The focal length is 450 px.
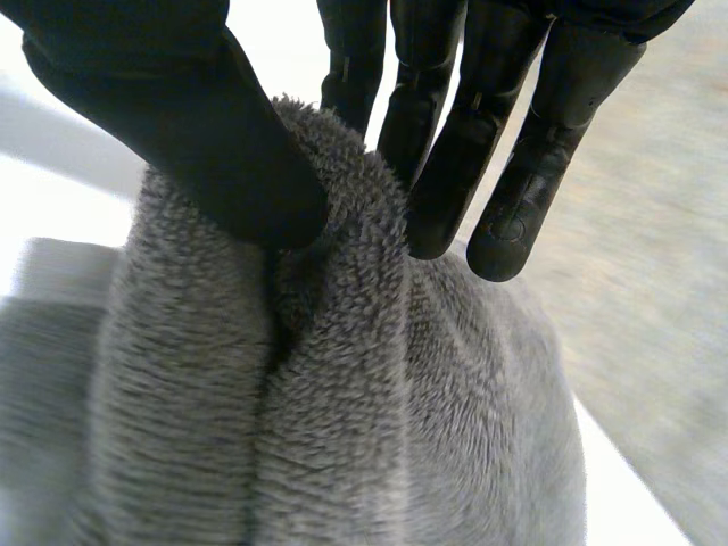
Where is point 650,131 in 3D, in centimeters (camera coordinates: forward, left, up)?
(61.5, -40.2, 19.1)

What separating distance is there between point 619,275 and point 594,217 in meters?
0.093

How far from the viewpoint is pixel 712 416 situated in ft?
1.633

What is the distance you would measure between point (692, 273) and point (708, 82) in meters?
0.257

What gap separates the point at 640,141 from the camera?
62.0 cm

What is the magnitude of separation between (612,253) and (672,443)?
24.4 cm

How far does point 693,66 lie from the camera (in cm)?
59.8

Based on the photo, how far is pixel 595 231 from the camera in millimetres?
632

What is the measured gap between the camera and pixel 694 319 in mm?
530

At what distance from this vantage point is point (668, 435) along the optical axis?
1.708 feet

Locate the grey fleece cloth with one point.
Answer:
(342, 432)

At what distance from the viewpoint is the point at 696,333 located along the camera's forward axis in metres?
0.525

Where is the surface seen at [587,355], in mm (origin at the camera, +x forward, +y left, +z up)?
(600, -307, -116)

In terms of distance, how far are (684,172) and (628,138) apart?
0.302 ft

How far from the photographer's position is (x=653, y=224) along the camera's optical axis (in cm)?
58.3

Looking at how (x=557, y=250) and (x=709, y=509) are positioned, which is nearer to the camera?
(x=709, y=509)
